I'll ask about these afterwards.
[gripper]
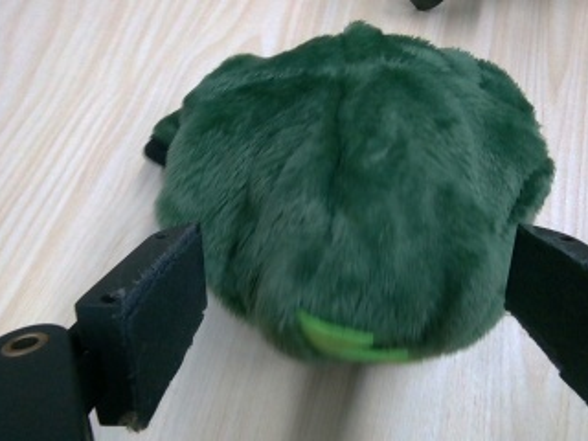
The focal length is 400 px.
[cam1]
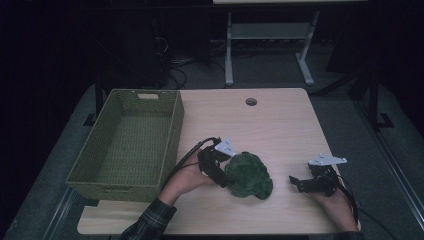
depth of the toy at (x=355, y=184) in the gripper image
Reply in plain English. 10.5 cm or so.
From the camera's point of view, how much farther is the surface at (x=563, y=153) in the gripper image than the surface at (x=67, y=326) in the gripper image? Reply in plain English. Approximately 2.6 cm.
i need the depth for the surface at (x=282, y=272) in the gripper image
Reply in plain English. Depth: 9.9 cm.
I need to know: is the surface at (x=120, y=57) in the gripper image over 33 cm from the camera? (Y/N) N.
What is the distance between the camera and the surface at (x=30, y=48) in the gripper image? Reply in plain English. Its depth is about 22.9 cm.
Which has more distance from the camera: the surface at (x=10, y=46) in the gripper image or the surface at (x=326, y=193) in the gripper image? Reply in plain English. That would be the surface at (x=10, y=46) in the gripper image.
